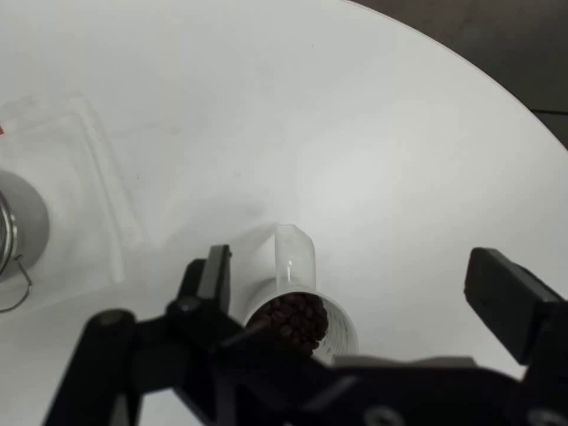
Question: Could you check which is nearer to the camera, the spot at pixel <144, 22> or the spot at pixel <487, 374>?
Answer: The spot at pixel <487, 374>

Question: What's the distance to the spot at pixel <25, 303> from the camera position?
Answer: 13.7 inches

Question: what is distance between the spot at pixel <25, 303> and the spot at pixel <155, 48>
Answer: 9.4 inches

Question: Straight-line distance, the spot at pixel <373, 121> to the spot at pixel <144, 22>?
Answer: 8.5 inches

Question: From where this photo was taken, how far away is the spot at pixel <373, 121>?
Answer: 15.3 inches

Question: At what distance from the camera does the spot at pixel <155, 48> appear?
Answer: 14.6 inches

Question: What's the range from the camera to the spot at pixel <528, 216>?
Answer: 15.8 inches

